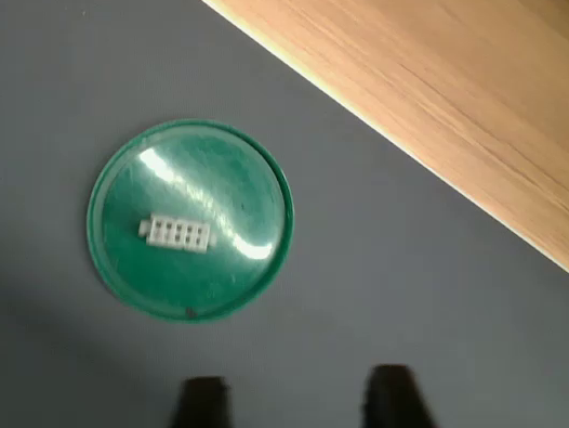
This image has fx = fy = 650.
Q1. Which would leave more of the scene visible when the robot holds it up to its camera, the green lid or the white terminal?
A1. The white terminal.

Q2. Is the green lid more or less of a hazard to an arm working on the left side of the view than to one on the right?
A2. More.

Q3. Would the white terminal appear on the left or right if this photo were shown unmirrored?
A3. Left.

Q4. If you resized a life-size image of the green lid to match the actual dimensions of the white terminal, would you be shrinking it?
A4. Yes.

